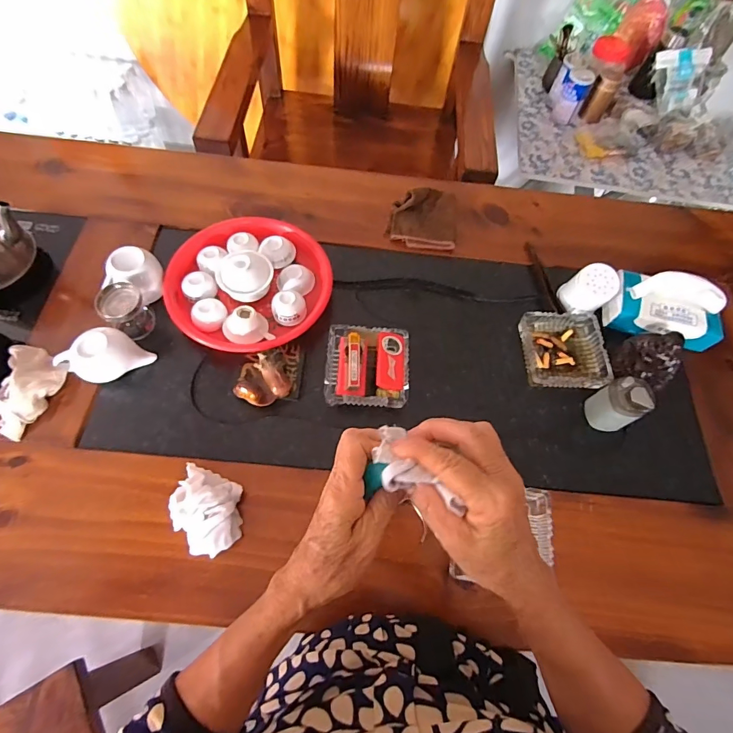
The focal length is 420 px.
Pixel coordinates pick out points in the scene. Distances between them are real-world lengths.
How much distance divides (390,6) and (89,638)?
5.968 feet

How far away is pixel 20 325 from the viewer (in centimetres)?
71.9

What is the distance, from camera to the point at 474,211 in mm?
785

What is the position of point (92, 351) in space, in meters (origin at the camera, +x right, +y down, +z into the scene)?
(-0.366, -0.020, 0.556)

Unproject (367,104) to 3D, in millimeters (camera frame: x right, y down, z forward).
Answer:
(2, -806, 1279)

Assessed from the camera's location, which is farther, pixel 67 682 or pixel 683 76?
pixel 683 76

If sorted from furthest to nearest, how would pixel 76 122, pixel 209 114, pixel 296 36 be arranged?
pixel 76 122 > pixel 296 36 > pixel 209 114

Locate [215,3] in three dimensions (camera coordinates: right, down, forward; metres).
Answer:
(-0.469, -1.123, 1.288)

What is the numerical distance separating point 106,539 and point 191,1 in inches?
63.23

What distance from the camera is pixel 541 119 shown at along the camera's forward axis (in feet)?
3.900

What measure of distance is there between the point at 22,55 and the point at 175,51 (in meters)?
0.675

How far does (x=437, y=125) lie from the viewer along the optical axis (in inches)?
53.46

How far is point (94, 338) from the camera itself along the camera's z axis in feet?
1.860

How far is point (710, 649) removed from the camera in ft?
1.705

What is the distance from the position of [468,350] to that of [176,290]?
471mm

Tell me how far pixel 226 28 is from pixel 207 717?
173.2 cm

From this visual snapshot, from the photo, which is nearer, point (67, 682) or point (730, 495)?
point (730, 495)

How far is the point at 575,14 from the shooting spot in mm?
1192

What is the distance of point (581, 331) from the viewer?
0.682 meters

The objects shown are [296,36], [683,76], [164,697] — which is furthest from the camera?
[296,36]

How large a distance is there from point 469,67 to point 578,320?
36.86 inches

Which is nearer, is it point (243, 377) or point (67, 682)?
point (243, 377)

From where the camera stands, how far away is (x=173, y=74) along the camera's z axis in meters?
1.517
